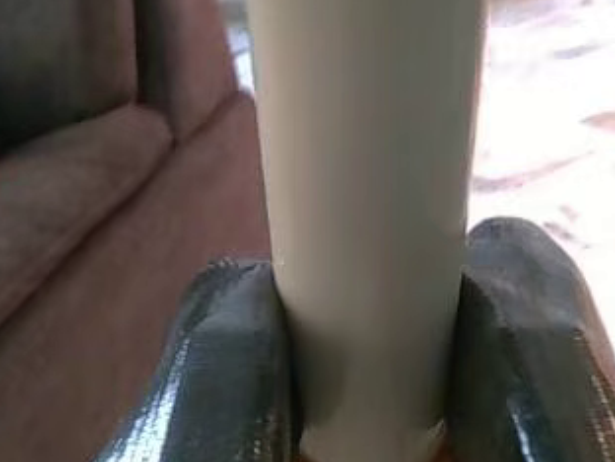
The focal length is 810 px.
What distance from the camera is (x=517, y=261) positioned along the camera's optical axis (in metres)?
0.09

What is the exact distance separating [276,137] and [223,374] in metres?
0.02

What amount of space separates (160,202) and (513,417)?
2.944ft

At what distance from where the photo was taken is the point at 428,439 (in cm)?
9.4

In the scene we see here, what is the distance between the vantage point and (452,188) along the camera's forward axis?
76 mm

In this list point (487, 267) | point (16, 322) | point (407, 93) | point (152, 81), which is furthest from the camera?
point (152, 81)

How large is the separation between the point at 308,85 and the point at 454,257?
0.02 metres

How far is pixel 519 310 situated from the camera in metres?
0.08

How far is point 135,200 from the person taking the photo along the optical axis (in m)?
0.91

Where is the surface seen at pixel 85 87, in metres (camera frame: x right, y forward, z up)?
(-0.251, 0.908, 0.161)

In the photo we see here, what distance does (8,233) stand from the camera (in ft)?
2.56

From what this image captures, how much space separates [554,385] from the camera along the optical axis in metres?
0.07

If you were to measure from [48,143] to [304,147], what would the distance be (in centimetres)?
86.2

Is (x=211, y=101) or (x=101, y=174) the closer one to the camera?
(x=101, y=174)

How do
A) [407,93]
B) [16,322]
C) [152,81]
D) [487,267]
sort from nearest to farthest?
[407,93] < [487,267] < [16,322] < [152,81]

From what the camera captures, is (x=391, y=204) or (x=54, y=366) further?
(x=54, y=366)

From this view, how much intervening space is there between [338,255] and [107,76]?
898 mm

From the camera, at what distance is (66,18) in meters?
0.89

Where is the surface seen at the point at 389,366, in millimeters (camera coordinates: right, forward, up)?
(9, 84, -14)

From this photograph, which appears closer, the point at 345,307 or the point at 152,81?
the point at 345,307

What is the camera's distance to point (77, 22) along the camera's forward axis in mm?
891

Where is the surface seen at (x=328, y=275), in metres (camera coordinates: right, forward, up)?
(0.002, 0.078, -0.004)
